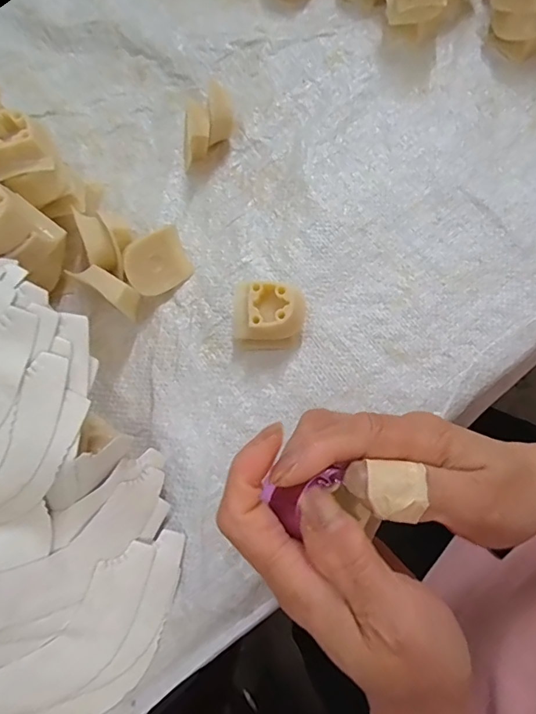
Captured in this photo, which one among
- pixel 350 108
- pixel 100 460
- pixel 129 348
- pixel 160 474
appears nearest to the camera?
pixel 100 460

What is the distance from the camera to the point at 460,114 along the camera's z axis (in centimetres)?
35.5

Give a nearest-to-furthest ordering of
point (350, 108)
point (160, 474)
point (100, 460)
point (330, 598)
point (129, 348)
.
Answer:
1. point (330, 598)
2. point (100, 460)
3. point (160, 474)
4. point (129, 348)
5. point (350, 108)

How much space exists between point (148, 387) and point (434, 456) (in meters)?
0.200

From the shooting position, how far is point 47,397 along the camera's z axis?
24.6 cm

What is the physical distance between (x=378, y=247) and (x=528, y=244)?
109 millimetres

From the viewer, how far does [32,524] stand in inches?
9.99

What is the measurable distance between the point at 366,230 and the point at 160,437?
0.205m

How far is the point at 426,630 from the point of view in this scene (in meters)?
0.156

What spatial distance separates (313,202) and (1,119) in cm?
20.5

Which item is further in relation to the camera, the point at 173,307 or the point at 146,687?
the point at 173,307

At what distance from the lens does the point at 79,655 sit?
262mm

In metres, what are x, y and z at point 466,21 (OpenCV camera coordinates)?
(0.173, -0.292, 0.383)

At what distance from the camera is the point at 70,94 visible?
399 millimetres

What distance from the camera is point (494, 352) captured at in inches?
11.76

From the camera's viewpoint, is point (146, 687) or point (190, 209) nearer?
point (146, 687)

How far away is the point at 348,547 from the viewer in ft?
0.524

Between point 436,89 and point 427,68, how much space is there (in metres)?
0.023

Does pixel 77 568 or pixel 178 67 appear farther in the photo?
pixel 178 67

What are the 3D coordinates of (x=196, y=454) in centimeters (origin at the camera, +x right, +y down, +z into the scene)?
(-4.4, 6.2, 30.2)

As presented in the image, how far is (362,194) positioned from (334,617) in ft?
0.941

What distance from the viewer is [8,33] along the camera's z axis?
16.50 inches

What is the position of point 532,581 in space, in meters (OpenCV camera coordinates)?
(0.158, 0.133, 0.262)
